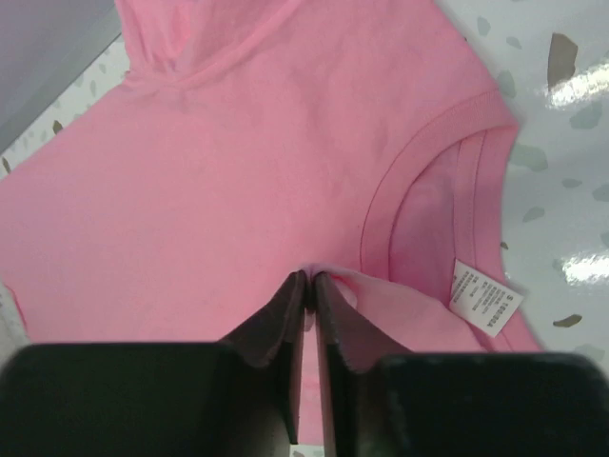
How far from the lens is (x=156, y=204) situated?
337mm

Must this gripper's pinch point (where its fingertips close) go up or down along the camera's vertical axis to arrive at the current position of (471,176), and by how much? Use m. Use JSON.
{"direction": "up", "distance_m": 0.051}

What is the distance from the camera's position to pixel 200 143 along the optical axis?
295mm

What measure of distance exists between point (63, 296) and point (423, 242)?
44.6 cm

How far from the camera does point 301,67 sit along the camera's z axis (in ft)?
0.789

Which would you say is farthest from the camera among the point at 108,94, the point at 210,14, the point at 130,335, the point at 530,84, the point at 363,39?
the point at 130,335

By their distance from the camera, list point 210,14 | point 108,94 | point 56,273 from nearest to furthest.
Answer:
point 210,14 → point 108,94 → point 56,273

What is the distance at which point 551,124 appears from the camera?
0.188 m

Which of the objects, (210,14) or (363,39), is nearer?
(363,39)

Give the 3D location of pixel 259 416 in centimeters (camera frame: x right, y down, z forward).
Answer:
(-0.6, 2.2, 4.5)

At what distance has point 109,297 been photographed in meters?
0.411

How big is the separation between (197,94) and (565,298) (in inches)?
11.03

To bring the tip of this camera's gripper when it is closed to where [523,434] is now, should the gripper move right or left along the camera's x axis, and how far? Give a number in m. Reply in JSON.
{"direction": "right", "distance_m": 0.018}

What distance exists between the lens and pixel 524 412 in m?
0.030

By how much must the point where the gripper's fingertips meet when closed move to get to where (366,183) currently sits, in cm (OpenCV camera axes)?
(3.6, -5.1, 9.1)

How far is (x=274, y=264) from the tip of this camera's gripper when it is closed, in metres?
0.146

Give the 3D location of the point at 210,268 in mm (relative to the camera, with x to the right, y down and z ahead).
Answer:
(-88, 29, 325)

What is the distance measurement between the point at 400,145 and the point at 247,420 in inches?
8.21

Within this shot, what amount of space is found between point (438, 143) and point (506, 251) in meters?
0.073

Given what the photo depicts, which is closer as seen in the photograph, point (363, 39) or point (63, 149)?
point (363, 39)

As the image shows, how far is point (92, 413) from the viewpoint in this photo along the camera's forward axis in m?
0.030

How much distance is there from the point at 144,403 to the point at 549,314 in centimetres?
23.6

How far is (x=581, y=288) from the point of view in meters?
0.200

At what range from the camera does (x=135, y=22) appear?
29.4 centimetres

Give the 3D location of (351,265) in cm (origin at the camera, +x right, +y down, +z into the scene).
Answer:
(2.7, 2.1, 26.1)

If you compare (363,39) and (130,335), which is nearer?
(363,39)

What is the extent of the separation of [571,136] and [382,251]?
0.121 meters
